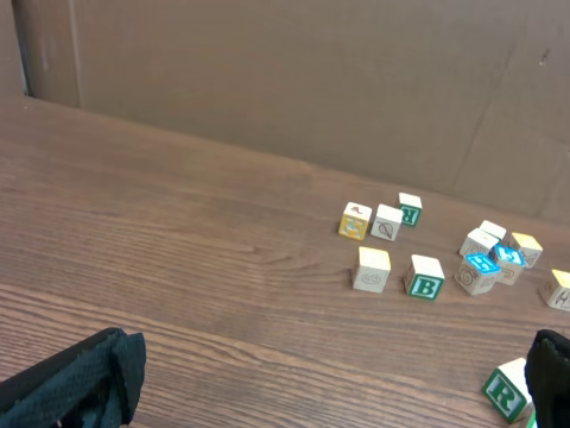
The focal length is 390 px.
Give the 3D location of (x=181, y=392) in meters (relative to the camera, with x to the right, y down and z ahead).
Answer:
(-0.069, 0.119, 0.263)

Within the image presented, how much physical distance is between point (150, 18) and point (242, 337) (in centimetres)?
53.6

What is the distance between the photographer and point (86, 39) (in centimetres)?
67.0

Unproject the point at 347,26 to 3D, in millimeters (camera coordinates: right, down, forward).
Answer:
(90, -267, 544)

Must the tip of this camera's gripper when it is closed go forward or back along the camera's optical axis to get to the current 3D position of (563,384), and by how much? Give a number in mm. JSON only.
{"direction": "back", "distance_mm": 22}

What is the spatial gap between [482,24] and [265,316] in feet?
1.554

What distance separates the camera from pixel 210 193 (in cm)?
49.7

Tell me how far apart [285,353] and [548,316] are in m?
0.294

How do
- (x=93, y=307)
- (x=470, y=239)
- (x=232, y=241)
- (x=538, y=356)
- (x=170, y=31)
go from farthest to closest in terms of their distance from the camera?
(x=170, y=31), (x=470, y=239), (x=232, y=241), (x=93, y=307), (x=538, y=356)

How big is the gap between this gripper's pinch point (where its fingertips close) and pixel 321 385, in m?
0.209

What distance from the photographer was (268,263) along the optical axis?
1.292ft

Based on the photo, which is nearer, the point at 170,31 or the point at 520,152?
the point at 520,152

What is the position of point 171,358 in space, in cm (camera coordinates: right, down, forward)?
(-8.1, 10.4, 28.5)

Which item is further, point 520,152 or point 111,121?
point 111,121

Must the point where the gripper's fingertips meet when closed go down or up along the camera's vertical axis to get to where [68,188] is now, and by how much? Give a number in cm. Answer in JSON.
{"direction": "up", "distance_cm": 6.3}

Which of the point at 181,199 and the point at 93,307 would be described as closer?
the point at 93,307

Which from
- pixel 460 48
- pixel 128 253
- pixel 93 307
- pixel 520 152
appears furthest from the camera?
pixel 520 152

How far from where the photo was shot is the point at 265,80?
613 millimetres

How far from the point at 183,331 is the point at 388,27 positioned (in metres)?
0.472

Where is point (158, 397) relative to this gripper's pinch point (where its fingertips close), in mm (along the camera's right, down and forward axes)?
(-90, 86, 164)

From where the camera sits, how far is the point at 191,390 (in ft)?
0.872

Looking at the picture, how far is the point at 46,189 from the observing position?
1.466ft

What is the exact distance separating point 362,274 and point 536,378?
287 millimetres

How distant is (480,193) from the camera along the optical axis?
0.607m

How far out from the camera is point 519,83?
51.6 centimetres

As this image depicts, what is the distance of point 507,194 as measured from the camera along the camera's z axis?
596 mm

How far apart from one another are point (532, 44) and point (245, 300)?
0.501 meters
